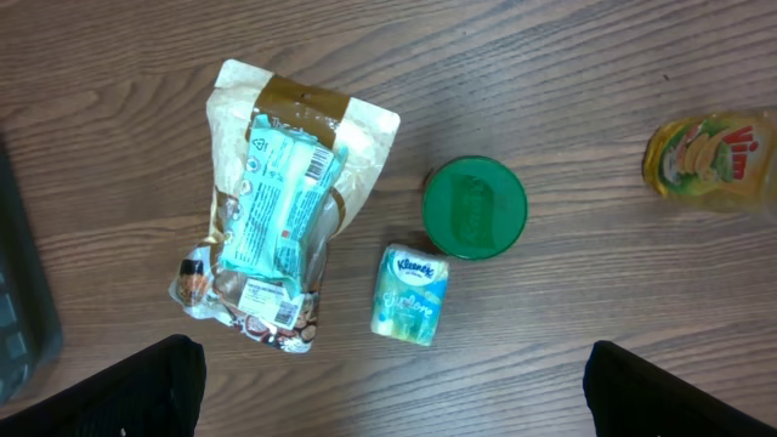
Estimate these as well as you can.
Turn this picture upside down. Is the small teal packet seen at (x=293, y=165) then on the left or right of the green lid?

Right

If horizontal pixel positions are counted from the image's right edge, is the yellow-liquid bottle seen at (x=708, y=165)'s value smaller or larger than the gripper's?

Smaller

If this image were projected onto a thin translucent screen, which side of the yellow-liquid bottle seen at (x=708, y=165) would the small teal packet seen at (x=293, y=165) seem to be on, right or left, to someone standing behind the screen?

Right

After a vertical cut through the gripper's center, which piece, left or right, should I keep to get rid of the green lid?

Left

